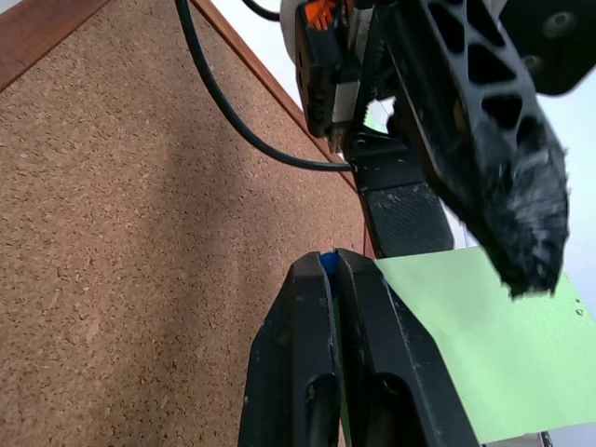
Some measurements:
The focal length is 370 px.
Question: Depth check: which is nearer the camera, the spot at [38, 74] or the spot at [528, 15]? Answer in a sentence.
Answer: Weighing the spot at [38, 74] against the spot at [528, 15] for camera distance, the nearer is the spot at [528, 15].

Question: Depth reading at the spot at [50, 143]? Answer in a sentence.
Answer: From where the picture was taken, the spot at [50, 143] is about 14.1 cm away.

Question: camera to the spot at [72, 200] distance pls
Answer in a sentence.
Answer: The spot at [72, 200] appears at a camera distance of 14.1 cm.

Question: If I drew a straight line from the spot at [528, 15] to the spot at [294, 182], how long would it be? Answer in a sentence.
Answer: Going straight from the spot at [528, 15] to the spot at [294, 182] covers 19.4 cm.

